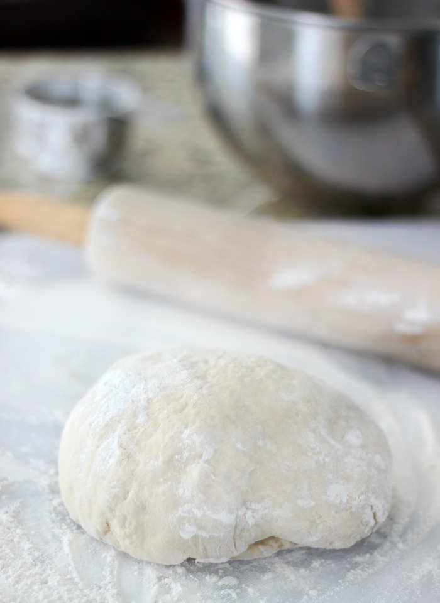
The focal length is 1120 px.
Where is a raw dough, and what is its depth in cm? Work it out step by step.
Position in the image: (220, 459)
Edges: (61, 449), (388, 469)
Span in pixels = √((388 − 61)² + (469 − 449)²) = 328 px
True span ≈ 15.5 cm
Distance = focal length × true span / span in pixels = 1120 × 15.5 / 328 = 52.9 cm
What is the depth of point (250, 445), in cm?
52.5
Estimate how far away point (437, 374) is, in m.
0.68
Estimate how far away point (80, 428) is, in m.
0.55
